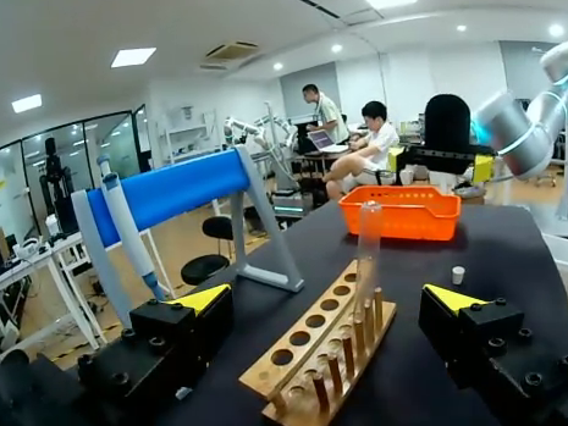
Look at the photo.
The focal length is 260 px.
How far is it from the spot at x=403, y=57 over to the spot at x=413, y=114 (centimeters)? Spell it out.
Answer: One hundred twenty-one centimetres
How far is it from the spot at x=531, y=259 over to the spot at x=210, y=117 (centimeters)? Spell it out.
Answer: Five hundred forty-two centimetres
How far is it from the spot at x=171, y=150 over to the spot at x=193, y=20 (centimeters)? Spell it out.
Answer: Two hundred thirty-six centimetres
